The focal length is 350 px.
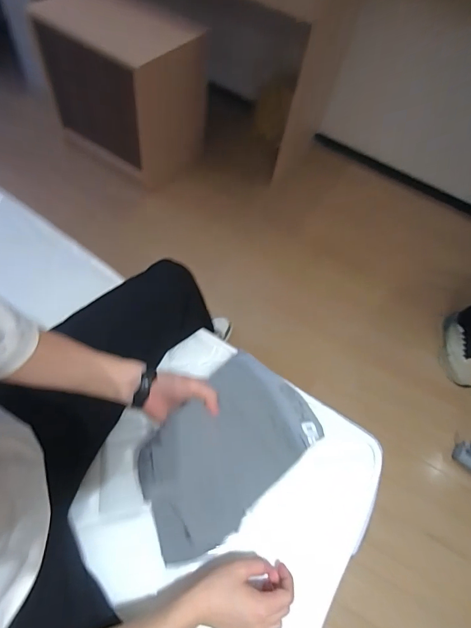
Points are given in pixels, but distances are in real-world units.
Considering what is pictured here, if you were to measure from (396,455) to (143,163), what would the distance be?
150.1cm

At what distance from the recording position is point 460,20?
1.283m

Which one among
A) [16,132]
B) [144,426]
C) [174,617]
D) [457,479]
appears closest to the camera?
[174,617]

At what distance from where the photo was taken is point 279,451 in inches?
20.20

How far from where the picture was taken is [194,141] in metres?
1.501

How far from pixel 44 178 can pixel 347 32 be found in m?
1.391

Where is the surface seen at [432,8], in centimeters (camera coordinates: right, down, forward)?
(70.1, -108.8, 126.1)

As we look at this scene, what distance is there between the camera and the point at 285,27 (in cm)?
126.2

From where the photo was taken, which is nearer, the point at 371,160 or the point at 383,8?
the point at 383,8

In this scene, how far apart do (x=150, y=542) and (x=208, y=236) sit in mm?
1311

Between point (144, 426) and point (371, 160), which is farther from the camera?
point (371, 160)

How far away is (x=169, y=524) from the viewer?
1.547 ft

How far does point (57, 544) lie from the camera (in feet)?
1.522

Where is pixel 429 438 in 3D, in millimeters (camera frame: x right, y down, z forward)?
(625, 400, 1137)

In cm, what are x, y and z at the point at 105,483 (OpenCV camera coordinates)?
(-19.7, 25.7, 53.4)

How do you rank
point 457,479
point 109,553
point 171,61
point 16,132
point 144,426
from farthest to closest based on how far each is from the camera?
point 16,132, point 171,61, point 457,479, point 144,426, point 109,553

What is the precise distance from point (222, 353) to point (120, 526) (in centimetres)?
31.5

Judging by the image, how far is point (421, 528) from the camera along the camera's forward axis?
0.994 metres

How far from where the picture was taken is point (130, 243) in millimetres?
1658

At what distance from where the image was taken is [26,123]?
160.6 cm

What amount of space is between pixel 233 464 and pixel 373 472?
26.1 cm

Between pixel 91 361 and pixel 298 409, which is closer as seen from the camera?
pixel 91 361

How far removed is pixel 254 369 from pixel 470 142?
1734mm
